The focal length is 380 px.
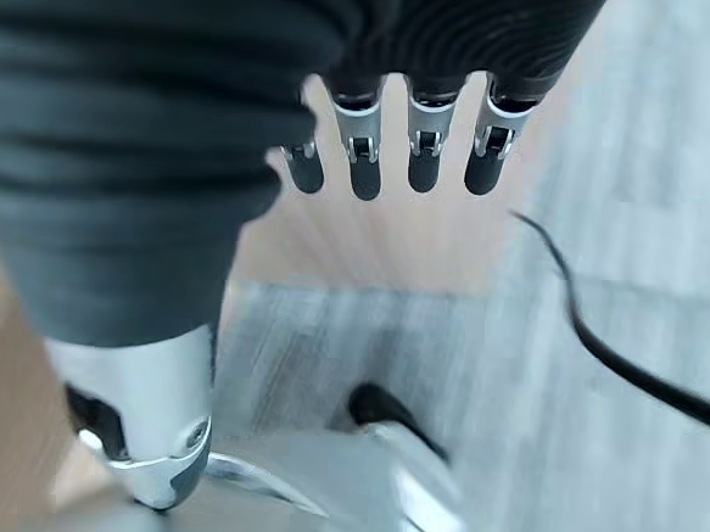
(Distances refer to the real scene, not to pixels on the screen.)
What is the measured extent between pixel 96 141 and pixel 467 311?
0.63m

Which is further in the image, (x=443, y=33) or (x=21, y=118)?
(x=443, y=33)

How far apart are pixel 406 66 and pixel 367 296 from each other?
1.941ft

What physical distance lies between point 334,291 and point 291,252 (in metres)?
0.15

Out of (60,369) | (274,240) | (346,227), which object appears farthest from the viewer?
(274,240)

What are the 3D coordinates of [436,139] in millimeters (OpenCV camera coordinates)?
(29, -45, 140)

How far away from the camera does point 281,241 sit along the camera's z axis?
1.685 ft

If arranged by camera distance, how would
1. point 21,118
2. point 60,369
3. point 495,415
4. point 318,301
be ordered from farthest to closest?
1. point 318,301
2. point 495,415
3. point 60,369
4. point 21,118

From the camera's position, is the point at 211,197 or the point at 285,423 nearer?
the point at 211,197

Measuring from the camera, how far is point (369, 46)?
0.233ft

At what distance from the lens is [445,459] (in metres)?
0.56

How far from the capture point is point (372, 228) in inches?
17.04

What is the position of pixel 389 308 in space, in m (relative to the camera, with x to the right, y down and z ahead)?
(0.057, 0.072, 0.650)

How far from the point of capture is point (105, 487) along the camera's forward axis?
149 millimetres

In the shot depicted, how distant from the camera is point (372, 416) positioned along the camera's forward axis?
1.843 feet

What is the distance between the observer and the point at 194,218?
57mm

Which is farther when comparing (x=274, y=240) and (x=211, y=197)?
(x=274, y=240)

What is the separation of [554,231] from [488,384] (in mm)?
285

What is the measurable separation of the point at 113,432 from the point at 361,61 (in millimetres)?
88

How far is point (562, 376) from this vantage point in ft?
1.92

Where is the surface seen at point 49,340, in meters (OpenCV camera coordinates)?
(-0.051, 0.012, 0.063)

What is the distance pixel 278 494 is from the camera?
0.609 ft

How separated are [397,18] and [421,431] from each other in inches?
23.31
